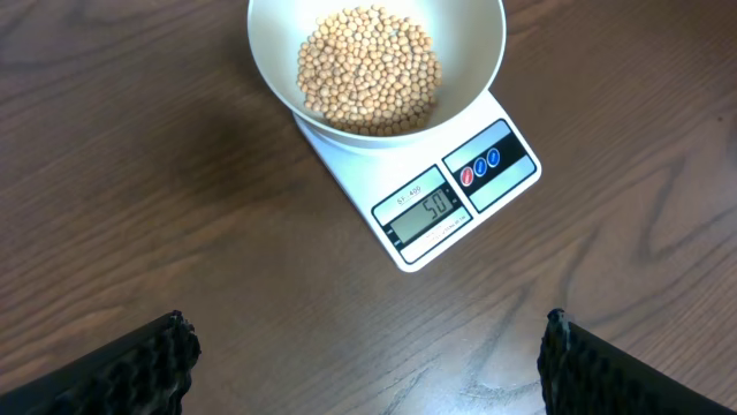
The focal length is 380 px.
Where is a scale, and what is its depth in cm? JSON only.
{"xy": [426, 188], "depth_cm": 30.6}
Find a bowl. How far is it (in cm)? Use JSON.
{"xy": [464, 23], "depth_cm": 28.0}
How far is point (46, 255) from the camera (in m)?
0.296
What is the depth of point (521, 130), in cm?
34.2
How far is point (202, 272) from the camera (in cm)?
30.1
